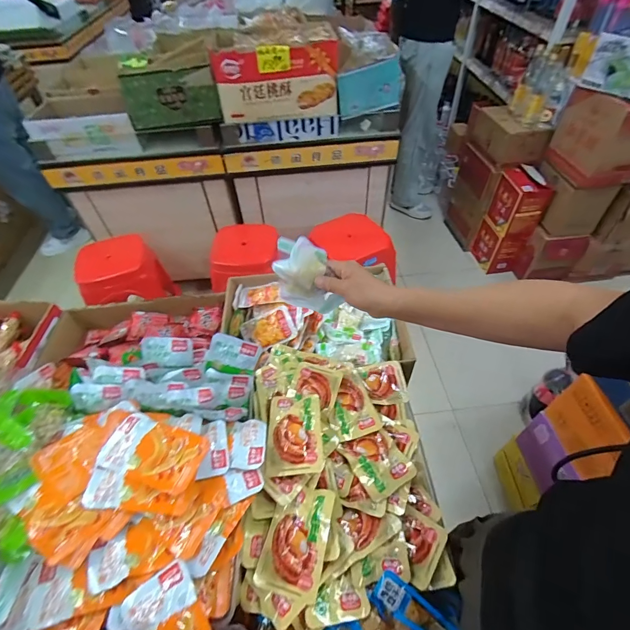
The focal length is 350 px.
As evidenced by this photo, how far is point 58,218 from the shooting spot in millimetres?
2035

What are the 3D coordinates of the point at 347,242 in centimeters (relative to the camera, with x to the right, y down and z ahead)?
(13.6, -30.3, 146.0)

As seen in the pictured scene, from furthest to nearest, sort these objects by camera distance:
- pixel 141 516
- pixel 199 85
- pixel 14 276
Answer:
1. pixel 14 276
2. pixel 199 85
3. pixel 141 516

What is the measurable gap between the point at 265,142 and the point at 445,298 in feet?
3.766

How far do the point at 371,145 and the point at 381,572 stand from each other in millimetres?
1361

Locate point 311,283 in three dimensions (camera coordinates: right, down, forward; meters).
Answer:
(-0.006, -0.046, 0.512)

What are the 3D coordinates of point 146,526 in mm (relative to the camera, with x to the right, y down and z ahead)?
(-186, 233, 383)

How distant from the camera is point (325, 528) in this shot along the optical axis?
419mm

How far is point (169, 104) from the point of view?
1196 mm

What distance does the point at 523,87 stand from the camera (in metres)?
1.552

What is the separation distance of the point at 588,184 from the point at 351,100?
1.107 metres

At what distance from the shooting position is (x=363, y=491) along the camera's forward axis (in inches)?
18.13

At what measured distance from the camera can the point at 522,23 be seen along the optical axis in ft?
5.900

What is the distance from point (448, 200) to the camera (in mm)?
2042

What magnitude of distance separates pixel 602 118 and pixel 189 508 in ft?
6.166

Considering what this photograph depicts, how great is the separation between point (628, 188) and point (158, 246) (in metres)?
2.149

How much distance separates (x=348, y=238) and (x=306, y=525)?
1194mm

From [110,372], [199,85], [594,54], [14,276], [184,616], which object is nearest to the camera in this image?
[184,616]

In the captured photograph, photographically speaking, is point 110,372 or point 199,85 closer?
point 110,372

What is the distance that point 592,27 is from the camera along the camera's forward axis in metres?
1.422

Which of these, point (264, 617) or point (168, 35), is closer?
point (264, 617)

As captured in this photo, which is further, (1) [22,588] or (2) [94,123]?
(2) [94,123]

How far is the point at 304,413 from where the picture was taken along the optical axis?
1.609 ft
